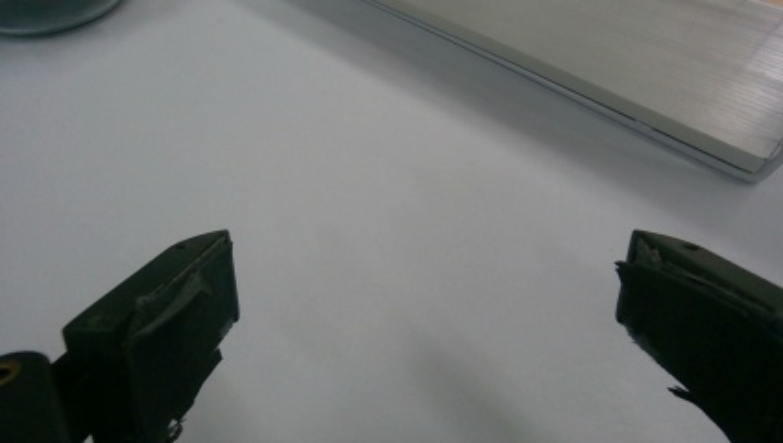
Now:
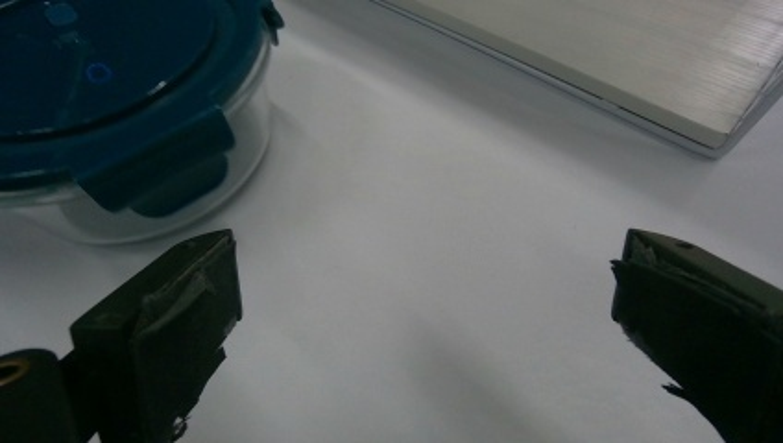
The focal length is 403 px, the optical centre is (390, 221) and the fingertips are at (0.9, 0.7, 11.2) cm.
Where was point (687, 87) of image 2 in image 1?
[723, 110]
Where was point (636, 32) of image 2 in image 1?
[667, 53]
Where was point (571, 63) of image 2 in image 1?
[601, 83]
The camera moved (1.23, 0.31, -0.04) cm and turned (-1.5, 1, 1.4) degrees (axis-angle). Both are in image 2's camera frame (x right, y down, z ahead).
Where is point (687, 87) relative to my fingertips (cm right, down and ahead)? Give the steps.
Same point in image 1: (723, 110)
Lens distortion: small
Without the rotation = (723, 110) rotated by (1.5, -1, -1.4) degrees = (711, 92)
Disparity in x = 711 − 687 = 24 px
Pixels from centre = 711 − 390 = 321 px
Depth = (focal length × move right − pixels from centre × move ahead) ÷ disparity = (403 × 1.23 − 321 × (-0.04)) ÷ 24 = (495.69 − (-12.84)) ÷ 24 = 508.53 ÷ 24 = 21.2 cm
Right of the camera ≈ 15.8 cm
Down from the camera ≈ -7.1 cm
Offset = (right, down, depth) − fingertips = (15.8, -7.1, 21.2) − (0.9, 0.7, 11.2) = (14.9, -7.8, 10.0) cm
Between the fingers? no
